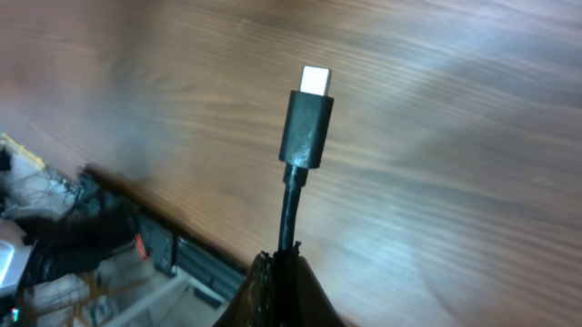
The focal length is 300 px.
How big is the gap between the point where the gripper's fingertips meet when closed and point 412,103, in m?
0.195

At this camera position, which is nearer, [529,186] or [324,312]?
[324,312]

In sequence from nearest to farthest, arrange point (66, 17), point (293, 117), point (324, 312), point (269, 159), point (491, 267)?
1. point (324, 312)
2. point (293, 117)
3. point (491, 267)
4. point (269, 159)
5. point (66, 17)

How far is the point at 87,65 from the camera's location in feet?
1.468

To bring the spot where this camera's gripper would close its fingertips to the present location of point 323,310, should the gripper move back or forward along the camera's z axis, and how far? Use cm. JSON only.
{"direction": "back", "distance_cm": 3.4}

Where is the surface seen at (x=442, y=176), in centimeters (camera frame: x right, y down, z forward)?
(12.7, 1.2, 24.3)

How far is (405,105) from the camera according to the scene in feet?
0.797

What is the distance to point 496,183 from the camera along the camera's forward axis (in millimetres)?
225

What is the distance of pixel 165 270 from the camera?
44.0 centimetres

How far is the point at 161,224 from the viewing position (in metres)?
0.421

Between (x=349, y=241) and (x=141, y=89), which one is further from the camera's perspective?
(x=141, y=89)

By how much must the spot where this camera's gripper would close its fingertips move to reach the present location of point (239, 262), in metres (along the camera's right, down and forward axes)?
(-0.064, 0.099, 0.296)

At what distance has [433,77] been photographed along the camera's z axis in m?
0.228

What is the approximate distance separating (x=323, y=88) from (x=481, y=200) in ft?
0.704

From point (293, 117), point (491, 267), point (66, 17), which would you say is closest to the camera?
point (293, 117)

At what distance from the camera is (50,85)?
0.519m

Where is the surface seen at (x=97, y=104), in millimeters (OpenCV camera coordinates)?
(-300, -92, 460)

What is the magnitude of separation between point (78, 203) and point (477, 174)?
570 millimetres

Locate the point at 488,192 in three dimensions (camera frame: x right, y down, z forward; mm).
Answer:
(157, 23, 229)

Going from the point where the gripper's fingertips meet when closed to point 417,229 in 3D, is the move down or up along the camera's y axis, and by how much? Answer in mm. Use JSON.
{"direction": "down", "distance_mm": 25}

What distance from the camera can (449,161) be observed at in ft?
0.777

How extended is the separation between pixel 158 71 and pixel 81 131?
24.2cm

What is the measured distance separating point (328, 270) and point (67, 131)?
1.708 feet

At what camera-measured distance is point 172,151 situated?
0.401 meters

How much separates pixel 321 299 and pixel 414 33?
226 millimetres

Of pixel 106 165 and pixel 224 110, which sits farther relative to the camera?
pixel 106 165

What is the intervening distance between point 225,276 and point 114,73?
32.7 centimetres
